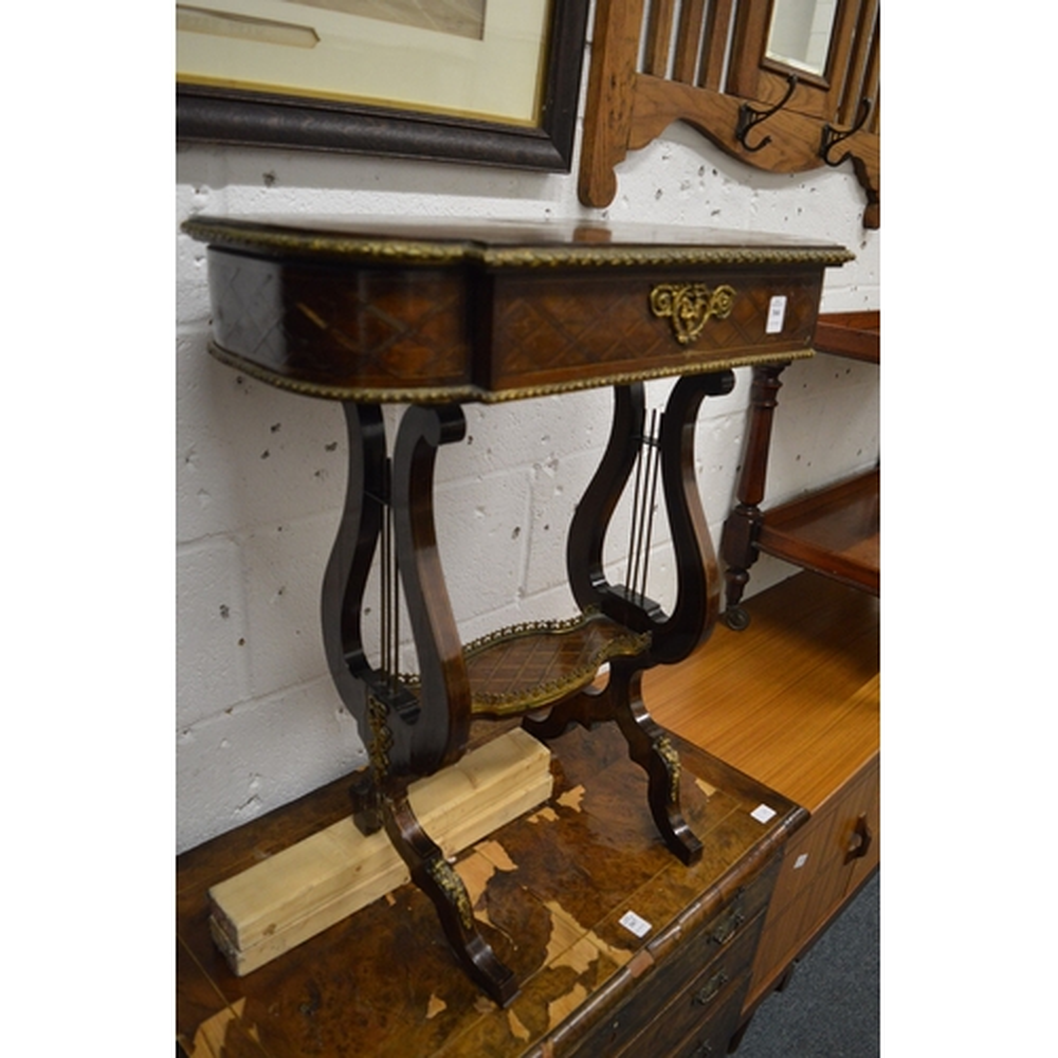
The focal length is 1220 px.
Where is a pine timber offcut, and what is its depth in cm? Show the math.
Pixel: (371, 862)
Endpoints: (214, 938), (549, 756)
Size in the image = √((549 - 214)² + (938 - 756)²) = 381 px
True size ≈ 34.0 cm
Depth = focal length × true size / size in the image = 1220 × 34.0 / 381 = 108.9 cm
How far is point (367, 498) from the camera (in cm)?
99.3
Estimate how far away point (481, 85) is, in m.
1.069
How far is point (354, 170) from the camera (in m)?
1.028
